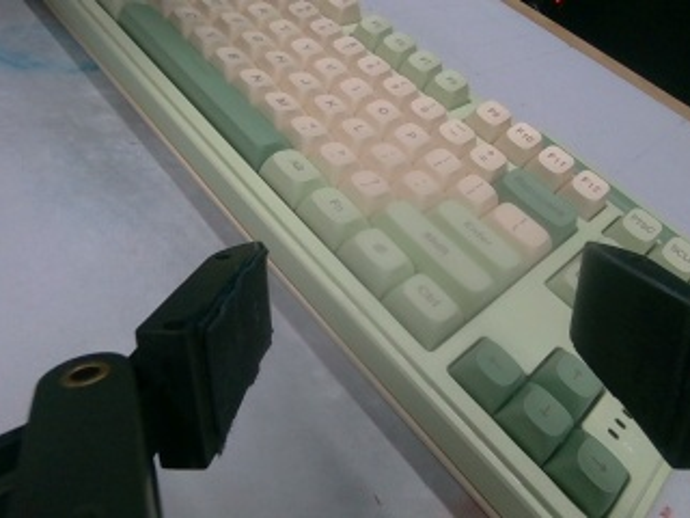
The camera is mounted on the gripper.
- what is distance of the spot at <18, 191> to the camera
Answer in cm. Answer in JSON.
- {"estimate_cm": 18.0}
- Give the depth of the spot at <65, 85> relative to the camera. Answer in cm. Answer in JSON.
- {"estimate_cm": 22.4}
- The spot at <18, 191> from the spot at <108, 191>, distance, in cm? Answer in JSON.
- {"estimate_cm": 2.9}
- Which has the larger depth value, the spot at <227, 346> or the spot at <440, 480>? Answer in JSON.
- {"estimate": "spot at <440, 480>"}
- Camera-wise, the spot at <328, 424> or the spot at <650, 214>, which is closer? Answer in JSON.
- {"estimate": "spot at <328, 424>"}
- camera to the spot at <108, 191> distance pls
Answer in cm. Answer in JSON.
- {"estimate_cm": 18.9}
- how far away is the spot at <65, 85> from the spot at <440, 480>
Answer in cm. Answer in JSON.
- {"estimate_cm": 23.0}
